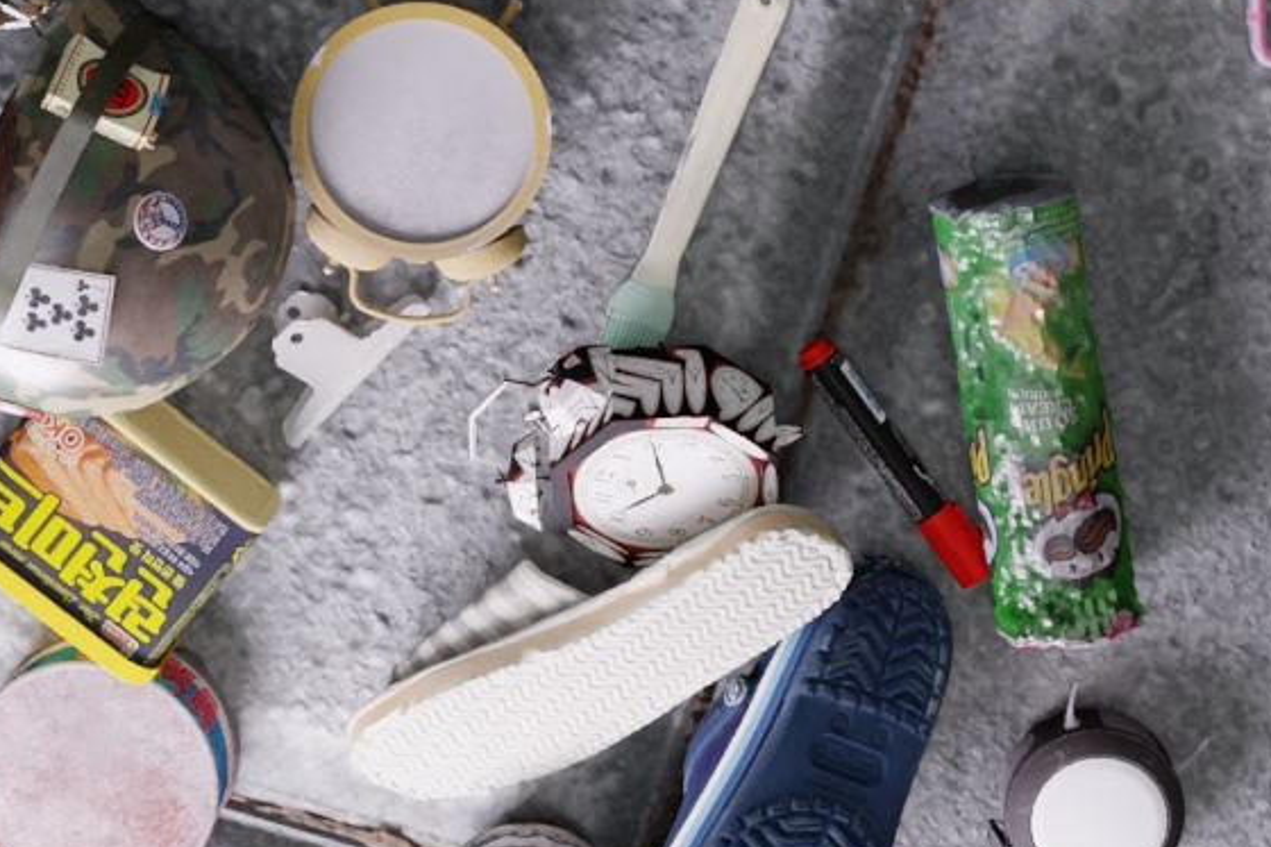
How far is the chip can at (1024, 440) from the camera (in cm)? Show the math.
Edges: (1000, 175), (1071, 646)
Real span parallel to the image plane ≈ 23.0 cm
Span in pixels = √((1071 − 1000)² + (646 − 175)²) = 476 px
Focal length ≈ 2080 px
Depth = focal length × real span ÷ span in pixels = 2080 × 23.0 ÷ 476 = 100.5 cm
